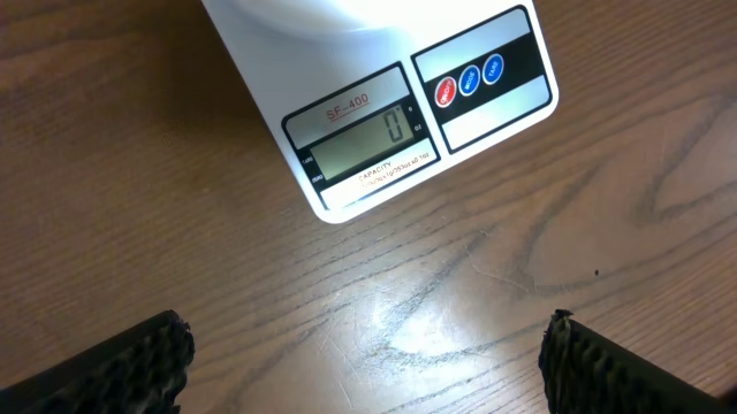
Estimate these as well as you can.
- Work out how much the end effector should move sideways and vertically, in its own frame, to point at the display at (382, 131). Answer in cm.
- You'd move 1 cm right and 2 cm up.
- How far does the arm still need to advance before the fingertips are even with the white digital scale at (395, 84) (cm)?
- 13 cm or so.
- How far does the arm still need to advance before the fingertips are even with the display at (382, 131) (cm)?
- 12 cm or so.
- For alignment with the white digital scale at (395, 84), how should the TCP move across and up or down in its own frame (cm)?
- Go 1 cm right and 4 cm up.
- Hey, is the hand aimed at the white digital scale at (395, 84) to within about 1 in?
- nope
